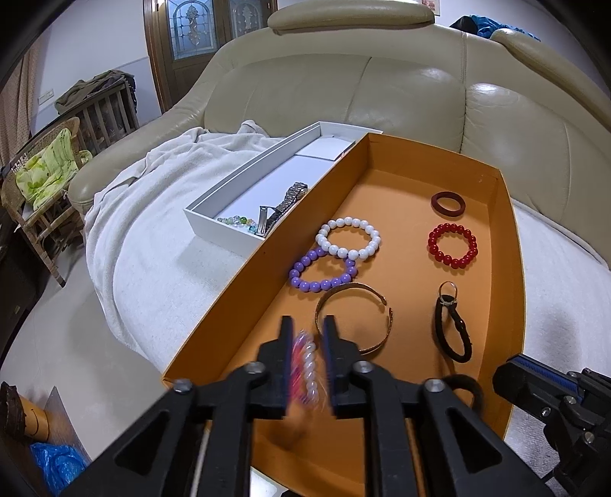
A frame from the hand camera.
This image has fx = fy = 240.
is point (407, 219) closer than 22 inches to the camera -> yes
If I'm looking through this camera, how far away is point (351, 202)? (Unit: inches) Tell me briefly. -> Roughly 11.0 inches.
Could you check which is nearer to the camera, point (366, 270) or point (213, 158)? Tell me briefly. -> Should be point (366, 270).
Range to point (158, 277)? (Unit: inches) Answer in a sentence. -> Its depth is about 9.6 inches.
